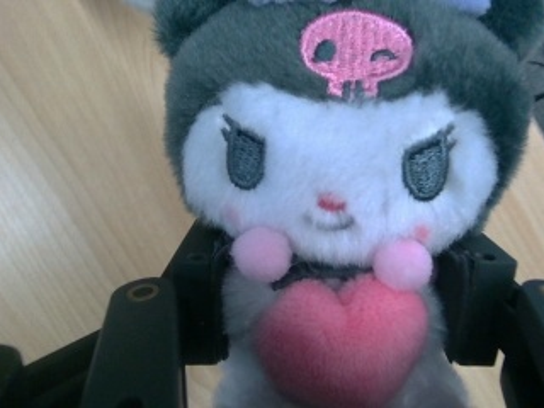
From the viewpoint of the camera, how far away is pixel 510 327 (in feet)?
0.223

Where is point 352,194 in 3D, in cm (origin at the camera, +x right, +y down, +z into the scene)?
(1.5, -0.2, 6.8)

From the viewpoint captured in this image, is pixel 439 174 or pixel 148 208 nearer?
pixel 439 174

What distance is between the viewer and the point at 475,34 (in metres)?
0.063

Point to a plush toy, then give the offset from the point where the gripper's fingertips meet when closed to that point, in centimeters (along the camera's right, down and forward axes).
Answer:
(332,179), offset (-0.4, -1.1, -4.5)

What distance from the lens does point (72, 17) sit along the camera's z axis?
30.8cm

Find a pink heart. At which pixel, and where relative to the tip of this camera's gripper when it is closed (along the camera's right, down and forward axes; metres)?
(342, 339), offset (-0.002, 0.018, -0.046)

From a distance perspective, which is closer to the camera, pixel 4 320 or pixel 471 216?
pixel 471 216

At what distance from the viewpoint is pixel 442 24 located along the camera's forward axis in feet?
0.206

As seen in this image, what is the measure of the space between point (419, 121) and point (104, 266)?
0.295 metres

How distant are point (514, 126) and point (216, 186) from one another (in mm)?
58

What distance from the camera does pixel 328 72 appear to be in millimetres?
65

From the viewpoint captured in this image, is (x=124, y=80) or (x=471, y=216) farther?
(x=124, y=80)

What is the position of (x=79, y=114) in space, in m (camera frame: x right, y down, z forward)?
(-0.155, -0.072, 0.306)

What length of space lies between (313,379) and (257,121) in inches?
1.88

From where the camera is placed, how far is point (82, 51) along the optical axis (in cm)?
30.8

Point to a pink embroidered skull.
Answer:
(354,46)

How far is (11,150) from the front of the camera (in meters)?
0.303

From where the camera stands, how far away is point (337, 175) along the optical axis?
0.067 metres
